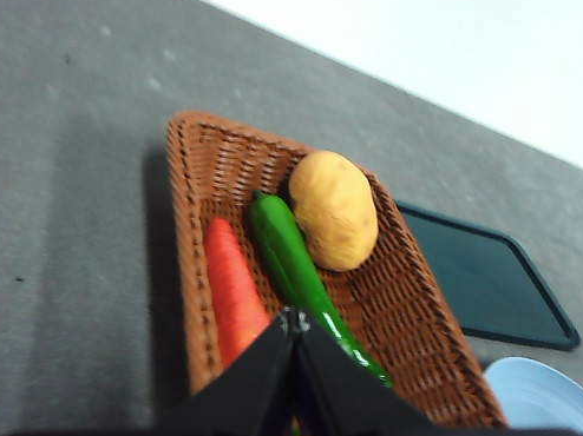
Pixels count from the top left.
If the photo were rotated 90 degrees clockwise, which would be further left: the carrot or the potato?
the carrot
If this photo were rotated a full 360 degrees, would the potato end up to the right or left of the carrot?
right
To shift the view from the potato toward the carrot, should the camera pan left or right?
left
